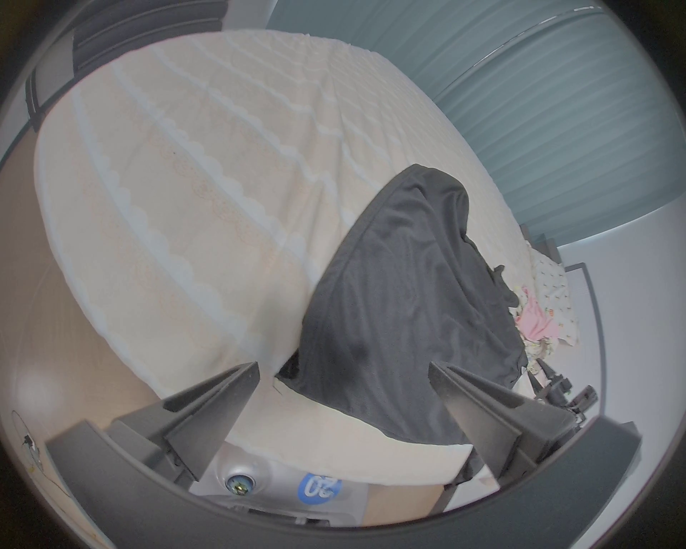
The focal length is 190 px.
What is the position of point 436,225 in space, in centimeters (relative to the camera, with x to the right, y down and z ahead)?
(14.8, -7.7, 26.8)

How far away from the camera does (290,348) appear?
0.431 ft

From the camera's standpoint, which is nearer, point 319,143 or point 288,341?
point 288,341

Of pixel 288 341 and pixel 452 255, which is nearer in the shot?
pixel 288 341

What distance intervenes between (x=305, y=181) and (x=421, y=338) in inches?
8.34

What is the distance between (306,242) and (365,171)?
0.143 m

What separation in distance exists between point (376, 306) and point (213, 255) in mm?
148

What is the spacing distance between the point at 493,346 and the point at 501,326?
0.253ft

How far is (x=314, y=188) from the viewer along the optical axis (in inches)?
6.92

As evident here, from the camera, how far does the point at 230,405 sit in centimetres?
6.3

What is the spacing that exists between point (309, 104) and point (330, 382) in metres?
0.336

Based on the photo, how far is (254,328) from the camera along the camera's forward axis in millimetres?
124

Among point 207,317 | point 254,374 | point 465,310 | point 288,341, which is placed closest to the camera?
point 254,374

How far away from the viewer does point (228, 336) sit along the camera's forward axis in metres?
0.113

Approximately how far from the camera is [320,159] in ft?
0.618

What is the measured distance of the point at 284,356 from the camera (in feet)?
0.421

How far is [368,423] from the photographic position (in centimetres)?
14.1

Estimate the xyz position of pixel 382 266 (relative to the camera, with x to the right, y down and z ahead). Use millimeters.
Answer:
(42, -8, 194)

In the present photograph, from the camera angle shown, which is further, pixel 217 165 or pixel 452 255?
pixel 452 255

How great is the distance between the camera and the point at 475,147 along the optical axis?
41.14 inches

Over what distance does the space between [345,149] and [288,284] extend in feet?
0.626

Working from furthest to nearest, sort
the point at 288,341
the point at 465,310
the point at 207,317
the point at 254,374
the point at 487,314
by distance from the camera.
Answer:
the point at 487,314 → the point at 465,310 → the point at 288,341 → the point at 207,317 → the point at 254,374

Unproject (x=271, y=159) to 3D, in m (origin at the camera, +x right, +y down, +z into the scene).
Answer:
(-0.071, -0.115, 0.161)
